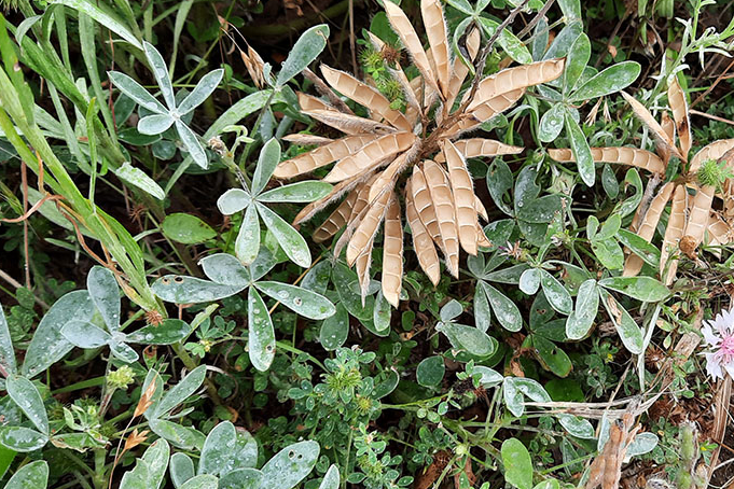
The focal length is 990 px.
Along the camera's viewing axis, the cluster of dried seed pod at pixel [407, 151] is 16 in out.
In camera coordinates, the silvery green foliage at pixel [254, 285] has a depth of 17 in.
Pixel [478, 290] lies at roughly 18 in from the camera.
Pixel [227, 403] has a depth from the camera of 18 in.
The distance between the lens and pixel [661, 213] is 18 in.
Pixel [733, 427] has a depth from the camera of 20 in.
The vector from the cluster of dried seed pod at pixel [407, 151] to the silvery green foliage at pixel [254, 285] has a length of 3 in.
